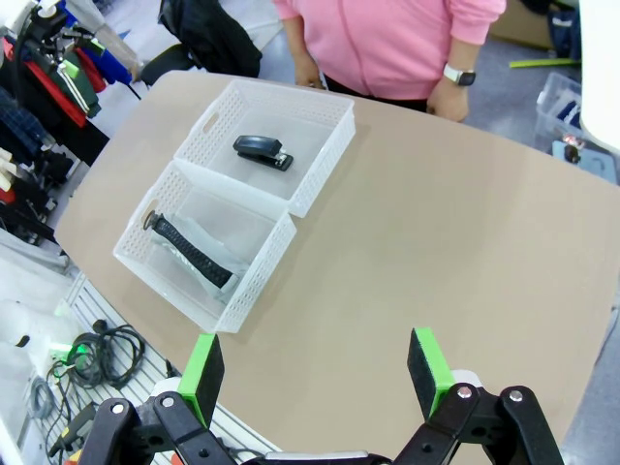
Point 478,232 further away than the black stapler at 263,151?
a. Yes b. No
Answer: b
What depth would a depth sensor at the camera report for point 39,262?
a. 267 cm b. 185 cm
Answer: b
In three-dimensional space, how far apart are point 315,374 and point 141,382?
a. 48 cm b. 28 cm
Answer: a
